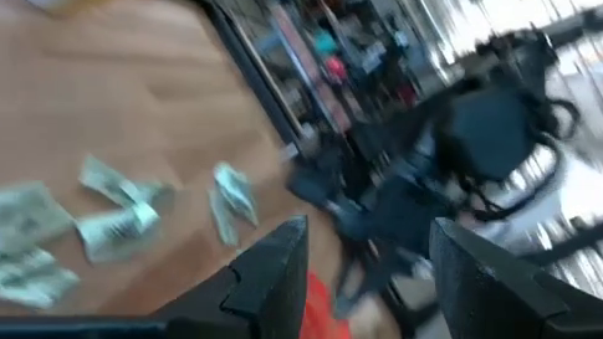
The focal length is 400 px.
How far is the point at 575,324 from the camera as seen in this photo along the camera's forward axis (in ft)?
0.174

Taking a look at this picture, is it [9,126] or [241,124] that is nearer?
[9,126]

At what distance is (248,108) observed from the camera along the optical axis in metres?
0.678

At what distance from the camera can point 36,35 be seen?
1.106 ft

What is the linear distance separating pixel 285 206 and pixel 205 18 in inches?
15.15

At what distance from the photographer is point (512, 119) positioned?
0.879 ft

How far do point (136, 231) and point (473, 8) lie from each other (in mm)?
4464

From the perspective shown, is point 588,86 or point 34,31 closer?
point 34,31

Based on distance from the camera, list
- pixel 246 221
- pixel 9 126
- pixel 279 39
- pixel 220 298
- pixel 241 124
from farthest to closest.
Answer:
pixel 279 39 → pixel 241 124 → pixel 246 221 → pixel 9 126 → pixel 220 298

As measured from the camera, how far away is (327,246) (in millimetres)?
667

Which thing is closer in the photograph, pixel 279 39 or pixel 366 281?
pixel 366 281

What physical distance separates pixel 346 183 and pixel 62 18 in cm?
52.5

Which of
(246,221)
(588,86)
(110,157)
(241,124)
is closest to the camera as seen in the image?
(110,157)

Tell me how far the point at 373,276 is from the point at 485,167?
134 millimetres

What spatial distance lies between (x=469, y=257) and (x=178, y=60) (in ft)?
1.723

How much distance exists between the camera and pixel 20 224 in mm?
238

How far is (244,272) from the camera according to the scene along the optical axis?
0.075m

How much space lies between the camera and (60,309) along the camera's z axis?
0.772 ft

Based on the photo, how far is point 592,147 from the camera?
3575mm

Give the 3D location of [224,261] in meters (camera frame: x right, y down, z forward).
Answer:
(-0.072, 0.087, 0.390)

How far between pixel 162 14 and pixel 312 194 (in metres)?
0.383

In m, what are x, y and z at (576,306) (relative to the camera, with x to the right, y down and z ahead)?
(0.043, 0.022, 0.059)

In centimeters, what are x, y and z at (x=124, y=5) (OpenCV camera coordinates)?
(-20.7, -19.4, 49.3)
